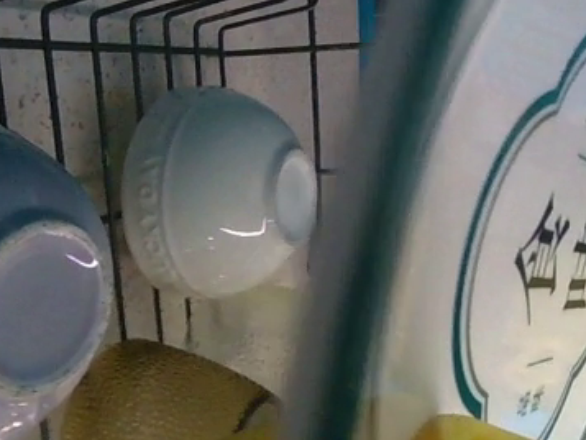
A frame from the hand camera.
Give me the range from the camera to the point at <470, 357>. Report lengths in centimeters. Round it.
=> approximately 9 centimeters
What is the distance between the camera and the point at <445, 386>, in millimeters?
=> approximately 87 millimeters
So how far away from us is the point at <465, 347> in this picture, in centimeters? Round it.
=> approximately 9 centimeters
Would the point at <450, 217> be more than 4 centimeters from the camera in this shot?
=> yes
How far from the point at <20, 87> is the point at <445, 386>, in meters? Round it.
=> approximately 0.26 meters
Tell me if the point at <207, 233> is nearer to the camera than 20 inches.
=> yes
